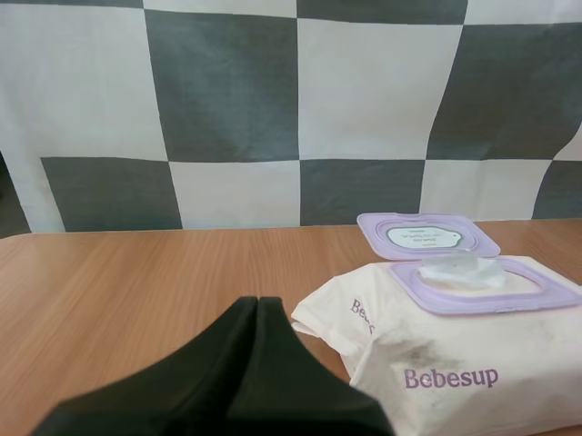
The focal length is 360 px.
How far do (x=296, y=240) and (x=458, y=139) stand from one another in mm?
226

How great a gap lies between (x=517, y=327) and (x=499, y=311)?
1.2cm

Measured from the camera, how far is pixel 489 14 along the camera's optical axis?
0.322 metres

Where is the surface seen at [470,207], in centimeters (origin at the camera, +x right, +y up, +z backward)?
(22.6, 1.3, -46.0)

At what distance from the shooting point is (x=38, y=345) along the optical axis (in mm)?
275

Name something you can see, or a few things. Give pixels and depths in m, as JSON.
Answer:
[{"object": "white wipe", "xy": [459, 271], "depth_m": 0.222}]

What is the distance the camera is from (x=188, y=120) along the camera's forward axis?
0.390 metres

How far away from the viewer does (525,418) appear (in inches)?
7.77

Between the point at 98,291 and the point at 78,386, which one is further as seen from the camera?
the point at 98,291

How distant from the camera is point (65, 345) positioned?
0.901ft

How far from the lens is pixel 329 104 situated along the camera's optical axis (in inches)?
15.36

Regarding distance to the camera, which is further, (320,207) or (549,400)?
(320,207)

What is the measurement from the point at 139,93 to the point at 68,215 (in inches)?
7.33

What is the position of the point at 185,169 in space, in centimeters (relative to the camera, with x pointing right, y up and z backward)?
(-13.1, 5.7, -41.7)

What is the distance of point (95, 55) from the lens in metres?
0.356

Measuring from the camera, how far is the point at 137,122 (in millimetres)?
388

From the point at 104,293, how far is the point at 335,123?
0.295 metres

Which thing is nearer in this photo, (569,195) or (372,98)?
(372,98)
